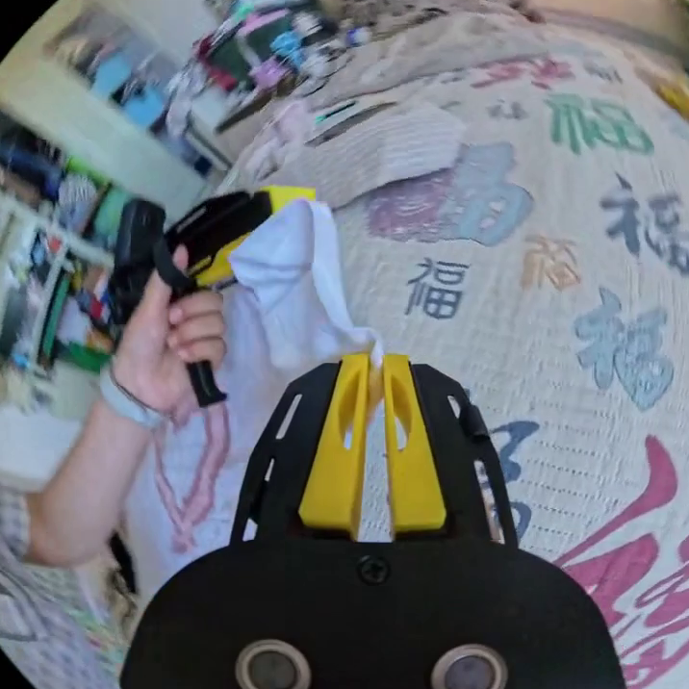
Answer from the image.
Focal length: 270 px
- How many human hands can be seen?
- One hand
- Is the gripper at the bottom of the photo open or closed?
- It is almost closed, with its tips pinching some fabric.
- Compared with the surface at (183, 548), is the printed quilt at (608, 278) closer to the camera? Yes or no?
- yes
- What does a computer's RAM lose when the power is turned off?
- The data stored in it
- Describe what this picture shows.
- A person uses hand-held grippers with yellow tips to handle a white piece of fabric on a bed covered with Chinese characters, in a cluttered room.
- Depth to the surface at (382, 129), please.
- 23.6 cm
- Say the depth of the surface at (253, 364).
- 29.3 cm
